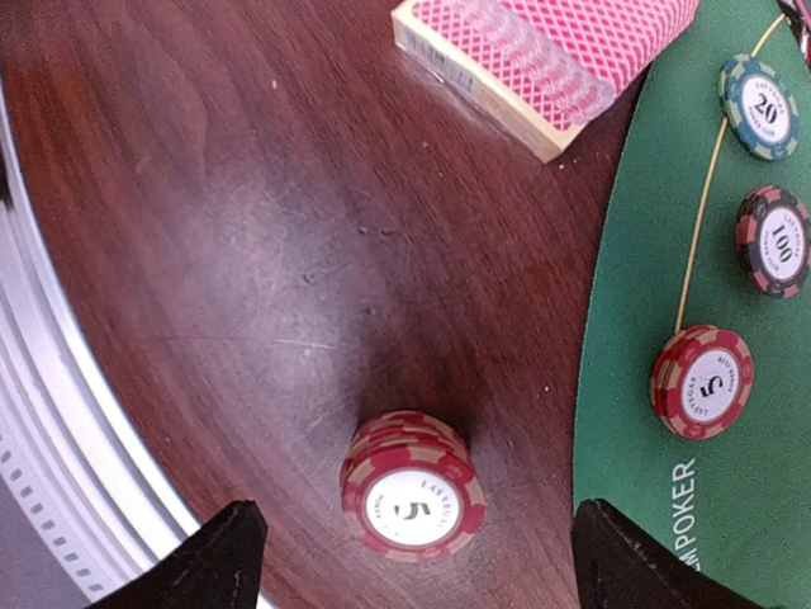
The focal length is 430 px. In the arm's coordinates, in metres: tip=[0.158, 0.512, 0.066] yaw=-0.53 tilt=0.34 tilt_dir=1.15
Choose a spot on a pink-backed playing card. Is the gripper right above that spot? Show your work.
Pink-backed playing card: at (567, 56)
Spot straight below the gripper: (420, 500)
Gap right in the image ≈ 0.041 m
Gap up in the image ≈ 0.117 m
Image right, in the arm's axes = (cos(yaw), sin(yaw)) = (cos(-0.53), sin(-0.53)) = (0.863, -0.506)
Image up, in the arm's axes = (-sin(yaw), cos(yaw)) = (0.506, 0.863)
Move = gap right × image right + gap up × image up = 0.041 × (0.863, -0.506) + 0.117 × (0.506, 0.863) = (0.095, 0.080) m
Target = tip + move = (0.158, 0.512) + (0.095, 0.080) = (0.253, 0.592) m
Distance to move = √(0.095² + 0.080²) = 0.124 m
Lined up (within 0.02 m)? 0.124 ≥ 0.02, so no
